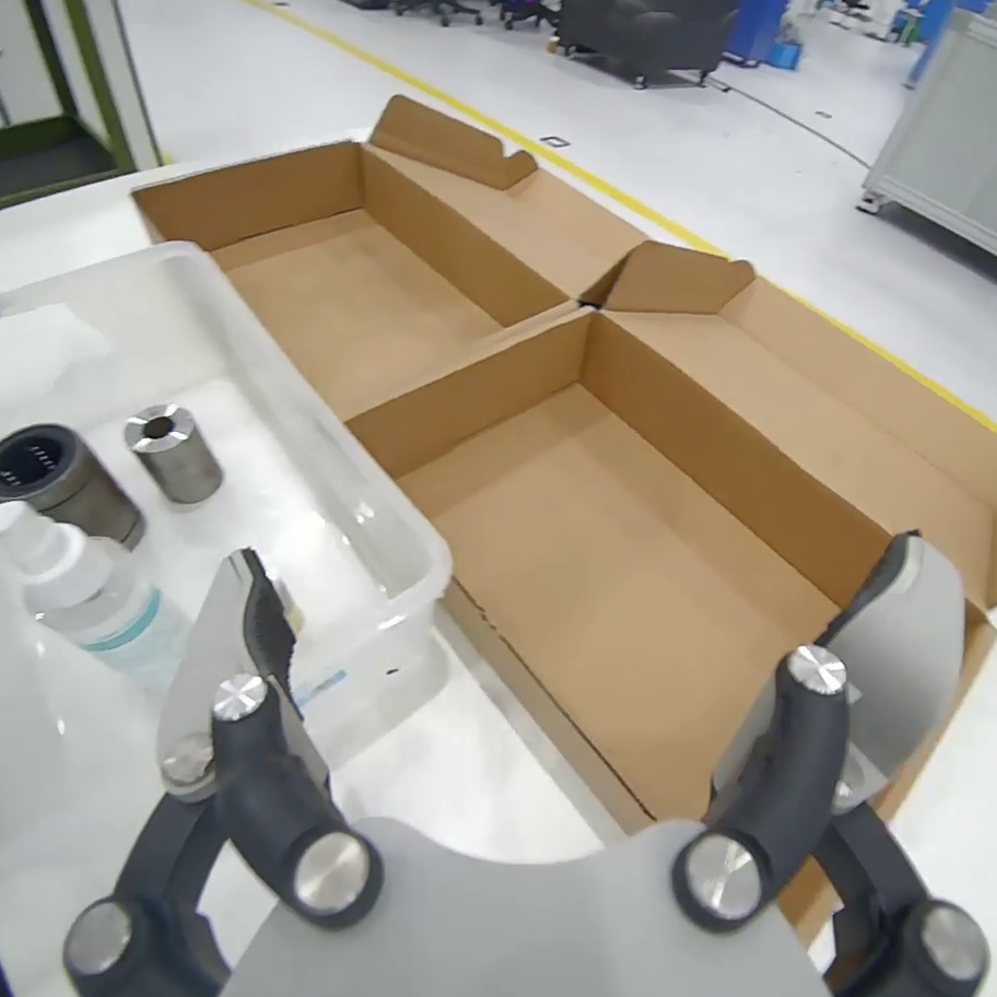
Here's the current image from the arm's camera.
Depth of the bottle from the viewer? 191 mm, roughly.
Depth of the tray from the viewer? 266 mm, roughly.
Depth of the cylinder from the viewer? 300 mm, roughly.
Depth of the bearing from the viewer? 252 mm, roughly.
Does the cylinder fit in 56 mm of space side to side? Yes.
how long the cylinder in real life It comes to about 62 mm.
